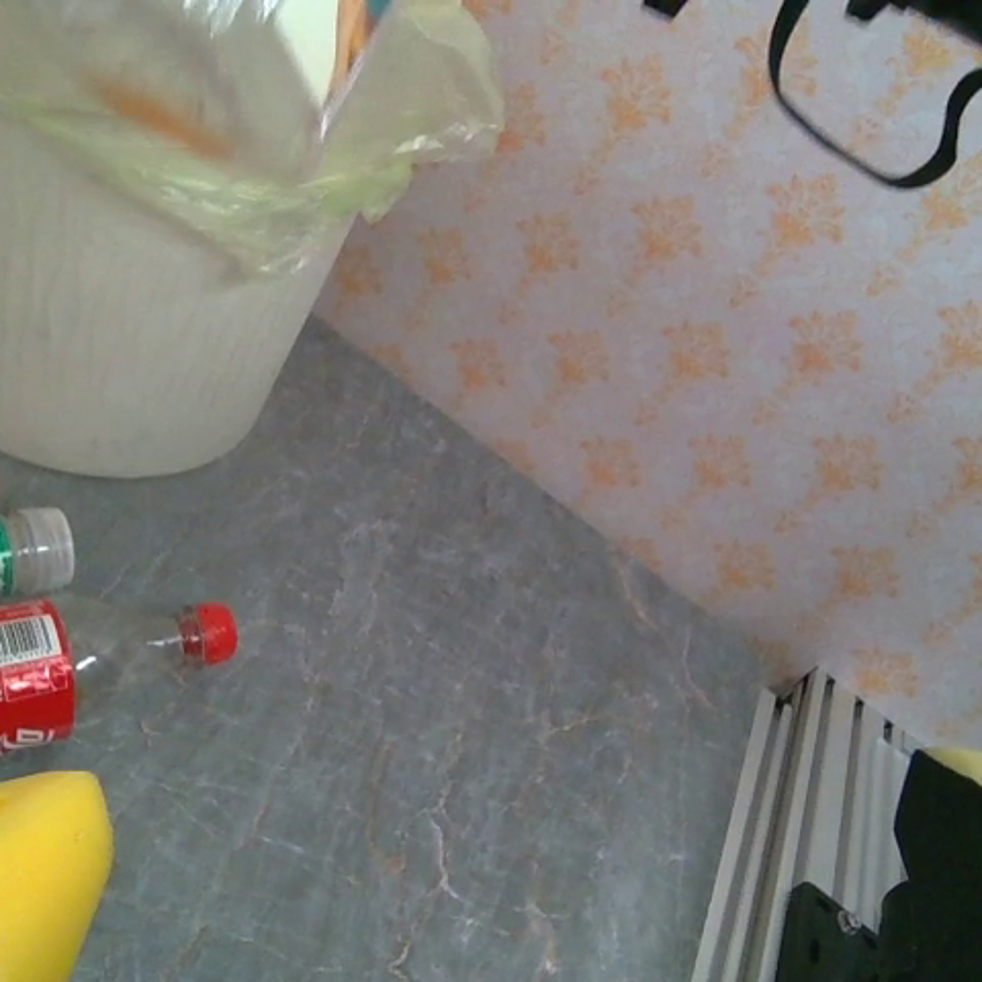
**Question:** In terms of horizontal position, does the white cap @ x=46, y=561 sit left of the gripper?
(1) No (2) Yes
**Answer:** (2)

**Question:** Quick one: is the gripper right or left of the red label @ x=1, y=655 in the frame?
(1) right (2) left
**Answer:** (1)

